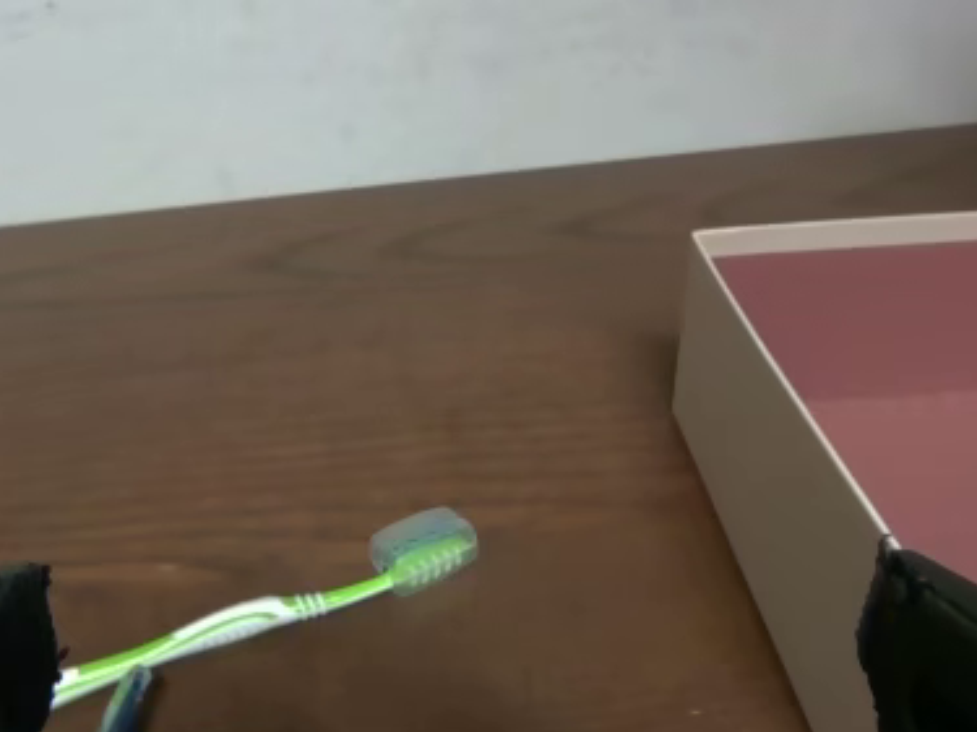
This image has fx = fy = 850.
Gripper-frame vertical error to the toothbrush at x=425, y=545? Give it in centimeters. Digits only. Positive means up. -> -14.7
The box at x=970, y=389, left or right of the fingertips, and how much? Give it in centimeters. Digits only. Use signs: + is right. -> 24.5
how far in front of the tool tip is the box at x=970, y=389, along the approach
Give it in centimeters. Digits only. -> 26.3
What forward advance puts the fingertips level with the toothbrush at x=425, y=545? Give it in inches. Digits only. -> 6.8
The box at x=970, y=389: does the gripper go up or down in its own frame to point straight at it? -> down
